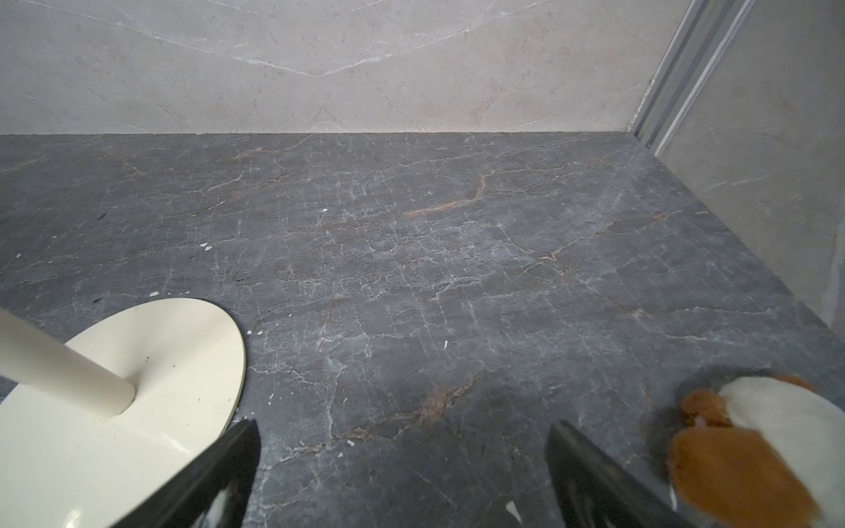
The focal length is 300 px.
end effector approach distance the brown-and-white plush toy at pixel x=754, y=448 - 0.9 in
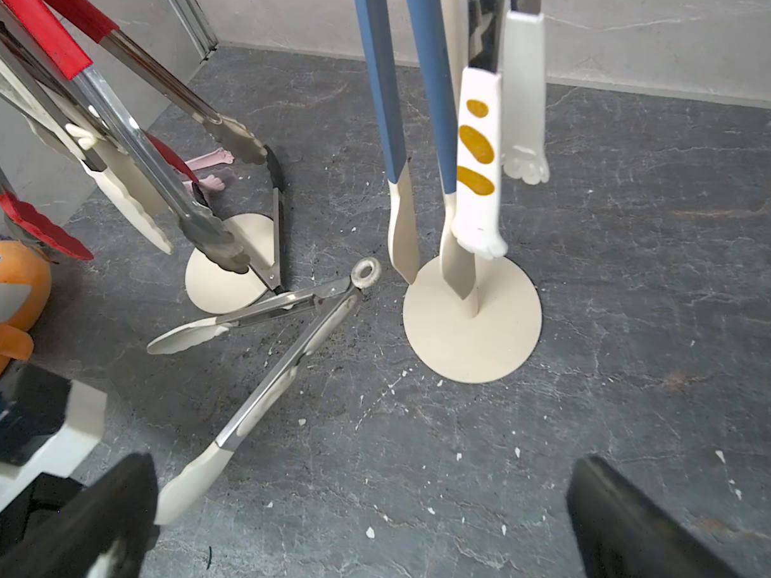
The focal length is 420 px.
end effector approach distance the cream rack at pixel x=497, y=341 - 10.6 in
